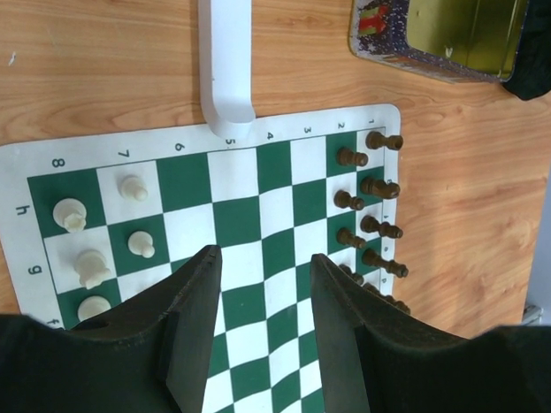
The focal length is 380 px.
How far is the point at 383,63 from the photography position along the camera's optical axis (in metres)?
0.337

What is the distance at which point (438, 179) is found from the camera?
1.428ft

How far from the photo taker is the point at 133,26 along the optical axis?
225 mm

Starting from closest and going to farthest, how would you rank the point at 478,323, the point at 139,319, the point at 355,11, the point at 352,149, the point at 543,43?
the point at 139,319 < the point at 355,11 < the point at 352,149 < the point at 543,43 < the point at 478,323

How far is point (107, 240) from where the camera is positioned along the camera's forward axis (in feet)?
0.798

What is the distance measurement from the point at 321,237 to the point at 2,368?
1.067ft

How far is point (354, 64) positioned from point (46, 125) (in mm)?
241

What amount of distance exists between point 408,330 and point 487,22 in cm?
41.8

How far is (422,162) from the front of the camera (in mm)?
412

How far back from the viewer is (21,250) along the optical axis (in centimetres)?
21.6

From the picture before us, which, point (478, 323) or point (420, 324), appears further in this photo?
point (478, 323)

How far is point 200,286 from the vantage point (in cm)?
10.5

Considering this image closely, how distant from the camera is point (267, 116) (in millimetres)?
292

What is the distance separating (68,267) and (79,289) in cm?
1.7

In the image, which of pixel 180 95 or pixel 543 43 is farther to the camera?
pixel 543 43

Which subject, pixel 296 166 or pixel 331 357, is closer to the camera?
pixel 331 357

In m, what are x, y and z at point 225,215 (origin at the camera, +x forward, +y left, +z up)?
(0.288, 0.038, -0.007)

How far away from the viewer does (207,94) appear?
0.246 m

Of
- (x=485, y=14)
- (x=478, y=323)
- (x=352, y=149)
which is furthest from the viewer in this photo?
(x=478, y=323)

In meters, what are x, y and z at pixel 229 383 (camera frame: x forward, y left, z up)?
(0.327, 0.040, -0.153)

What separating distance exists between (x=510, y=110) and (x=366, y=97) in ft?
0.867

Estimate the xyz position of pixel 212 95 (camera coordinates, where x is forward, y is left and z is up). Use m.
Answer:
(0.243, 0.040, 0.070)

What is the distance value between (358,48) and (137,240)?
0.227 m
